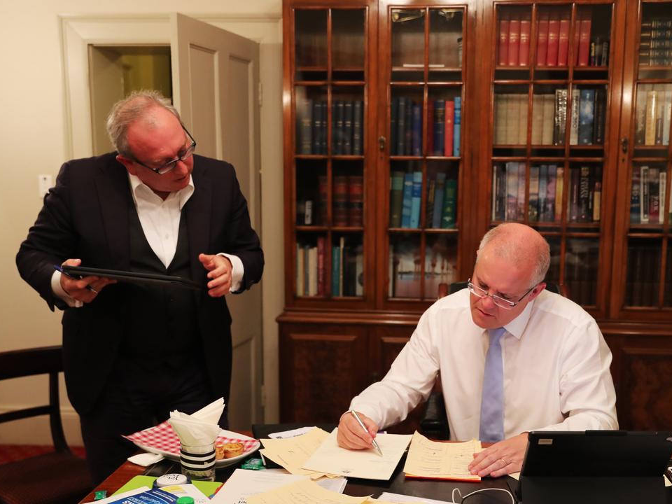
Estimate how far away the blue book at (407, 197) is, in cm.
294.1
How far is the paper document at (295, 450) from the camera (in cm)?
144.7
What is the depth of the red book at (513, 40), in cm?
278.3
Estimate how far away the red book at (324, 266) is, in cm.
300.8
